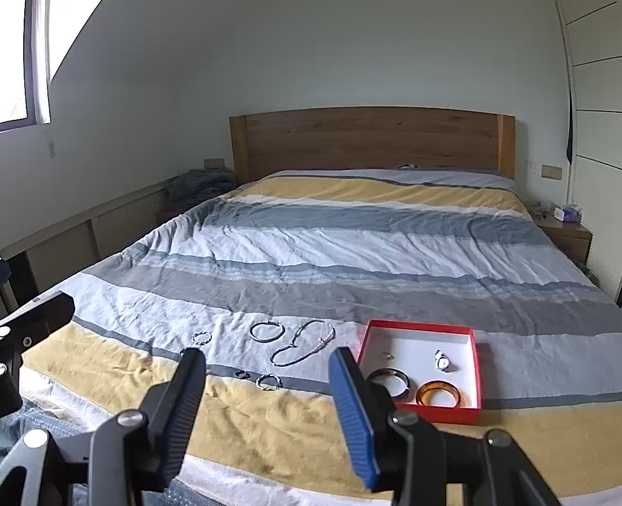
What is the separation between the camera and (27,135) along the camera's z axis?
41.15 inches

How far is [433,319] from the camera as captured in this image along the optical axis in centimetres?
66.8

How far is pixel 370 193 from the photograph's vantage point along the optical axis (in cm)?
164.1

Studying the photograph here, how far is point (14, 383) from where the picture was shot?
8.0cm

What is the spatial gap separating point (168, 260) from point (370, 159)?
4.659 feet

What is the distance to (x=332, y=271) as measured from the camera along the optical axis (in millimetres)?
906

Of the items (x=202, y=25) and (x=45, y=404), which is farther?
(x=202, y=25)

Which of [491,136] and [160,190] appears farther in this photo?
[160,190]

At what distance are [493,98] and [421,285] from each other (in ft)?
5.387

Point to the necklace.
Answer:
(302, 345)

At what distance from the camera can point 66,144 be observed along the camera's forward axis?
1.298 meters

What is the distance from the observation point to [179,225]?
1.318m

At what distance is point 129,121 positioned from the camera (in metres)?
1.728

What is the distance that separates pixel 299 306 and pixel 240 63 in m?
1.963

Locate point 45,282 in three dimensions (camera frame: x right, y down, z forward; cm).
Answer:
(-133.7, 13.9, 127.4)

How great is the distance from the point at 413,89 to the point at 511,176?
2.656 ft

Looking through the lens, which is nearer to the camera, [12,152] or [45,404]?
[45,404]

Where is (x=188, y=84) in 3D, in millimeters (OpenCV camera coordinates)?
(-871, -1274, 2128)
